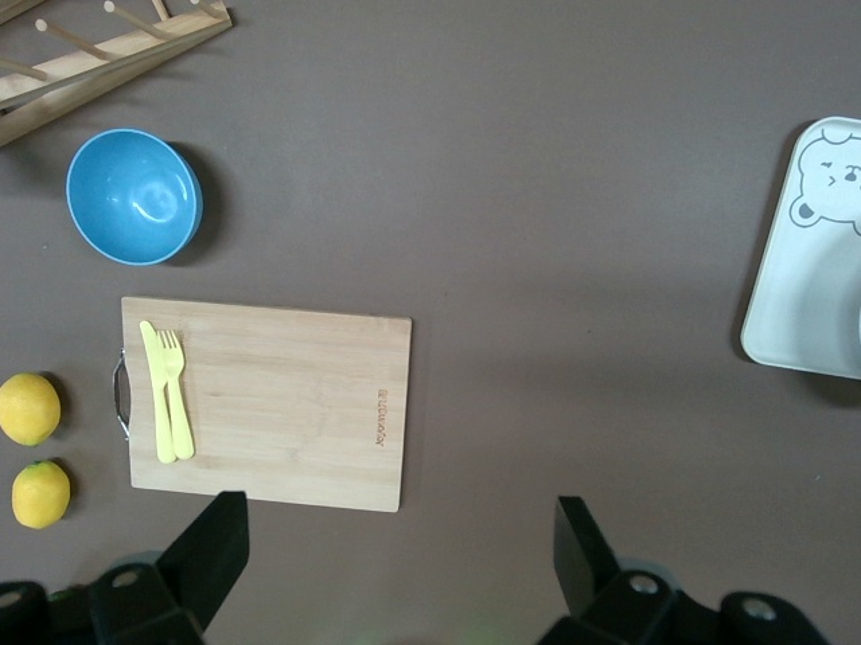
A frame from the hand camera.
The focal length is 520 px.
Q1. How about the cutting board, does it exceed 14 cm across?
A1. yes

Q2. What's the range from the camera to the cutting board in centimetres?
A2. 60.8

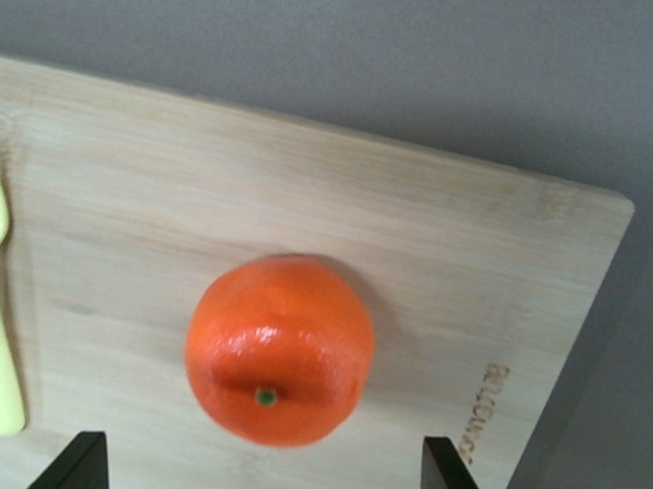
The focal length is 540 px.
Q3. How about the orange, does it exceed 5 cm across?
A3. yes

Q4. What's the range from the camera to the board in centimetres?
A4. 22.5

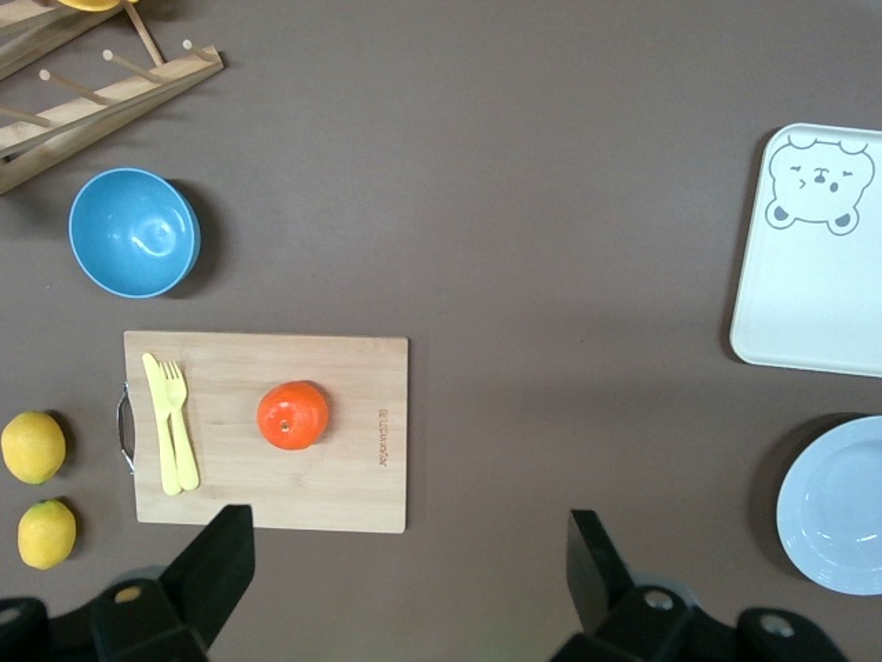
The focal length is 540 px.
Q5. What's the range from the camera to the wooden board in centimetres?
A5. 64.1

